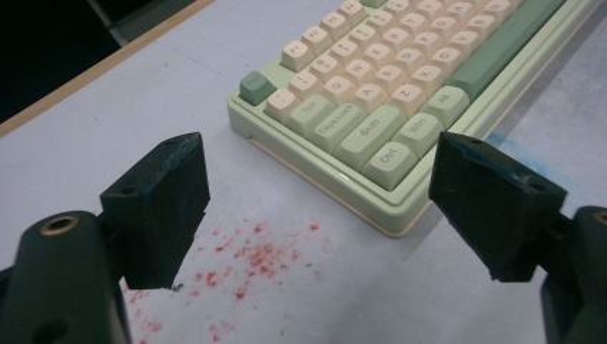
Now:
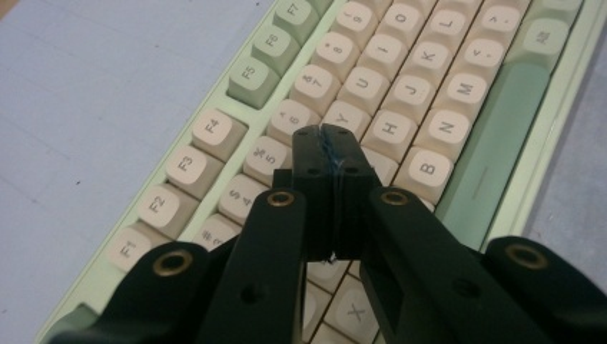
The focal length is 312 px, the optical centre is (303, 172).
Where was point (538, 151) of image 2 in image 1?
[561, 18]
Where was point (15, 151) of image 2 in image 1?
[210, 53]
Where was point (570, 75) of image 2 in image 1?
out of view
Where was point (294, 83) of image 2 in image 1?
out of view
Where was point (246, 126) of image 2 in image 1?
[368, 14]
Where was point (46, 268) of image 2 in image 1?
[221, 99]
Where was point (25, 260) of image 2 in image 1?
[209, 96]
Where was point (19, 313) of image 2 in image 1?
[202, 117]
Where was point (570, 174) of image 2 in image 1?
[592, 49]
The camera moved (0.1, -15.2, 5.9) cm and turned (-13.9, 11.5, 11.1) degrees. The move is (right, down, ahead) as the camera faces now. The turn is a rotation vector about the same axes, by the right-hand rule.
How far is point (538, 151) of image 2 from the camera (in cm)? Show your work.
Match in image 1: (561, 18)
Lens distortion: small
With the camera's turn undone = (561, 18) rotated by (13.9, -11.5, -11.1) degrees = (462, -107)
Disparity in y = -107 − 151 = -258 px
Pixels from centre = -107 − 172 = -279 px
Depth = (focal length × move down − pixels from centre × move ahead) / disparity = (312 × (-15.2) − (-279) × 5.9) / (-258) = (-4742.4 − (-1646.1)) / (-258) = -3096.3 / (-258) = 12.0 cm
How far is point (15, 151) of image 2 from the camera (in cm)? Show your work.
Match in image 1: (210, 53)
Lens distortion: small
With the camera's turn undone = (210, 53) rotated by (13.9, -11.5, -11.1) degrees = (82, -29)
Disparity in y = -29 − 151 = -180 px
Pixels from centre = -29 − 172 = -201 px
Depth = (focal length × move down − pixels from centre × move ahead) / disparity = (312 × (-15.2) − (-201) × 5.9) / (-180) = (-4742.4 − (-1185.9)) / (-180) = -3556.5 / (-180) = 19.8 cm
